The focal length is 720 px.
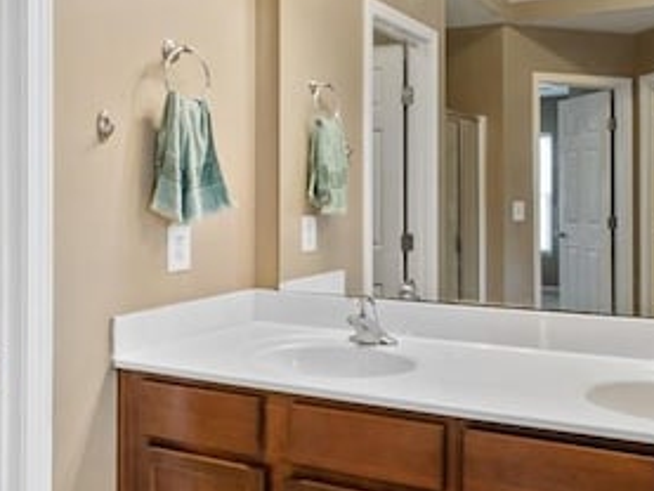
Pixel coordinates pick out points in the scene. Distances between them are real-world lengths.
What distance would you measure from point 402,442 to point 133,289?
82 cm

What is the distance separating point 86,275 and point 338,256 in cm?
74

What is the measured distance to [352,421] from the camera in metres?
1.55

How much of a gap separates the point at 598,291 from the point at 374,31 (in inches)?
40.0

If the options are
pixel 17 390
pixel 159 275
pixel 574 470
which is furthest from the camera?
pixel 159 275

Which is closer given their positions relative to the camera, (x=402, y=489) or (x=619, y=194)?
(x=402, y=489)

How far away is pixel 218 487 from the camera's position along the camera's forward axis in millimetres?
1732

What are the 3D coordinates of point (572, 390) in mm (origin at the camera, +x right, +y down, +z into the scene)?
(517, 300, 1484)

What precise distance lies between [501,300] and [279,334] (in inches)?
25.6

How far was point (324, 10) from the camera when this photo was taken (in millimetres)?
2197

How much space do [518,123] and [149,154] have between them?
39.3 inches

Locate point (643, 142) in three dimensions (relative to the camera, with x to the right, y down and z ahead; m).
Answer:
(0.84, -0.27, 1.80)

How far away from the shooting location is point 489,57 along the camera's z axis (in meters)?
1.96

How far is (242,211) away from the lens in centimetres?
227

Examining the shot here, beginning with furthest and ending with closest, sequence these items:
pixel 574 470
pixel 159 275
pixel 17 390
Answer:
pixel 159 275 > pixel 17 390 > pixel 574 470

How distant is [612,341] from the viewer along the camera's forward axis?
175 cm

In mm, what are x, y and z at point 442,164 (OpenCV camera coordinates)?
(345, -242, 2068)

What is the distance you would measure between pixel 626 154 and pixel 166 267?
1.27m

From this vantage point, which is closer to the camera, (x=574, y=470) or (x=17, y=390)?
(x=574, y=470)

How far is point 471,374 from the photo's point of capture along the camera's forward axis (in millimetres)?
1656

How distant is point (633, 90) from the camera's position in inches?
70.5

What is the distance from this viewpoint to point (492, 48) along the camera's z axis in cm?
196

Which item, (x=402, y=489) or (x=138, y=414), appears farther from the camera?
(x=138, y=414)
